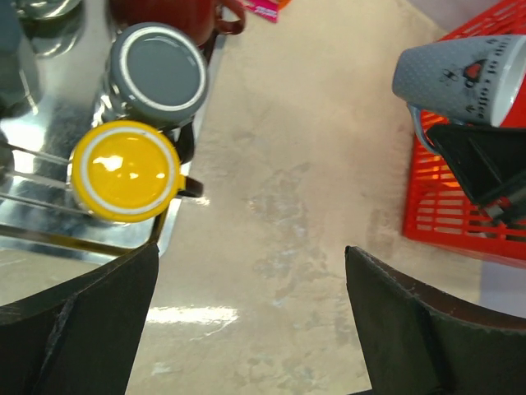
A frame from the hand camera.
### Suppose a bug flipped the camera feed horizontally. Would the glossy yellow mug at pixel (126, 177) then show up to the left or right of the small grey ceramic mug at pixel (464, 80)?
Right

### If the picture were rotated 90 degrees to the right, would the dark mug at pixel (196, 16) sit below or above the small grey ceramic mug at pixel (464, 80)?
Above

